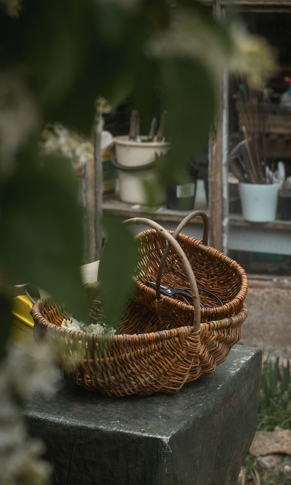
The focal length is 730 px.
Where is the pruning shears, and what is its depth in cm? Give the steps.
Pixel: (182, 292)
Edges: (146, 283), (221, 301)
Apparent size = √((221 - 146)² + (301 - 283)²) = 77 px
Real size ≈ 17.9 cm
Distance from the camera = focal length · real size / apparent size = 730 · 17.9 / 77 = 169.7 cm
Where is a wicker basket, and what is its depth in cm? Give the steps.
Pixel: (140, 345)
Edges: (36, 341), (238, 339)
Apparent size = √((238 - 36)² + (341 - 339)²) = 202 px
Real size ≈ 39.7 cm
Distance from the camera = focal length · real size / apparent size = 730 · 39.7 / 202 = 143.5 cm
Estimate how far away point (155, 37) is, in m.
0.663
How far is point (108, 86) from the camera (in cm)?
65.8
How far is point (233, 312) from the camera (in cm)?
158.6
